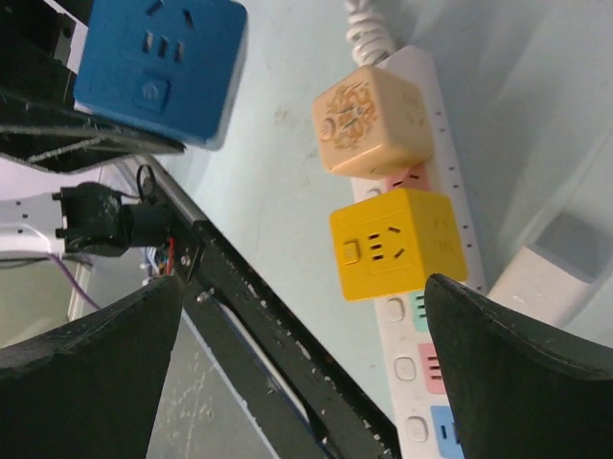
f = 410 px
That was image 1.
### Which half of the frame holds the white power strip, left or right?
Right

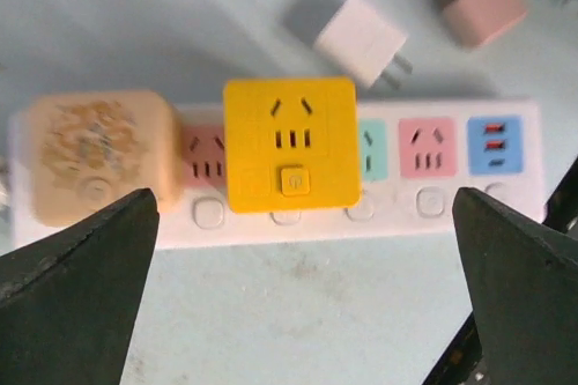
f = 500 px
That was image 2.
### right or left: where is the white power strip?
Right

